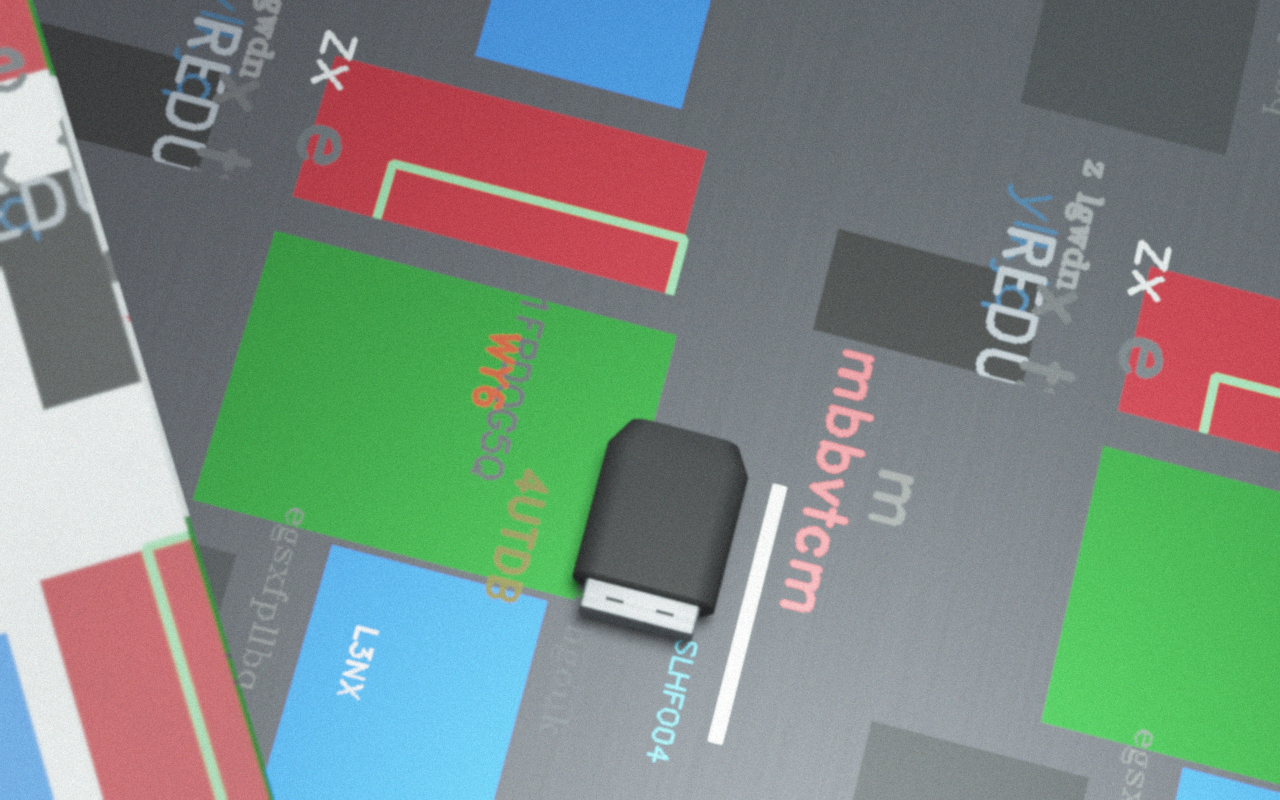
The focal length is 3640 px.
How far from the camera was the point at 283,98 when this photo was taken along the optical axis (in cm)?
81.4

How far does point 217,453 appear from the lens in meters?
0.788

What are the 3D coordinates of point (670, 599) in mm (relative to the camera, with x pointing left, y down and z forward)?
(-6, 42, 774)

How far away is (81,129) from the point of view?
2.654 ft

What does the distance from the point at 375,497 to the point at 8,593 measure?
12.72 inches

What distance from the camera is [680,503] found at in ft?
2.549

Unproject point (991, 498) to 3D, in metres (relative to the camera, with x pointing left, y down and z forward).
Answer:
(-0.077, 0.022, 0.795)

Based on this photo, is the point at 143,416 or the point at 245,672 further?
the point at 245,672

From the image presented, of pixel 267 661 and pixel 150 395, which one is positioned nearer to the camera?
pixel 150 395

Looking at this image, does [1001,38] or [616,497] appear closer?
[616,497]

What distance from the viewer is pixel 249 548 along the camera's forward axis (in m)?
0.782

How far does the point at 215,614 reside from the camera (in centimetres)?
46.6

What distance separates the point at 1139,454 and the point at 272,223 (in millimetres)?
198

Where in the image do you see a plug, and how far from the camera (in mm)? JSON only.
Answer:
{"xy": [660, 528], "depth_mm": 775}

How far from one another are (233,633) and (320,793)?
3.9 cm

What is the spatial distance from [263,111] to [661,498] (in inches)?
5.05

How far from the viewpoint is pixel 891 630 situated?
30.89 inches

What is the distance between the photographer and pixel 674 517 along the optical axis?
2.546 ft
